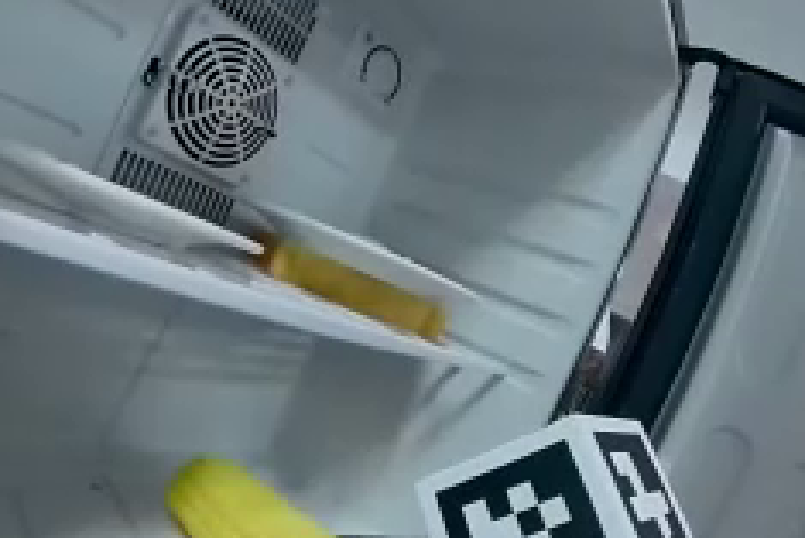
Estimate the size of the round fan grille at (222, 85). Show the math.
Real size ≈ 8.6 cm
Edges: (222, 32), (222, 173)
Size in the image = 173 − 32 = 141 px
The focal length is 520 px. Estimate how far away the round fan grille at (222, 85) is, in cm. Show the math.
Depth = focal length × real size / size in the image = 520 × 8.6 / 141 = 31.7 cm
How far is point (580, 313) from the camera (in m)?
0.314
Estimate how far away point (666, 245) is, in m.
0.288
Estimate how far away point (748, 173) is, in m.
0.266
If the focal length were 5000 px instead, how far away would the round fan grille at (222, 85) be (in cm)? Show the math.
Depth = focal length × real size / size in the image = 5000 × 8.6 / 141 = 305.0 cm
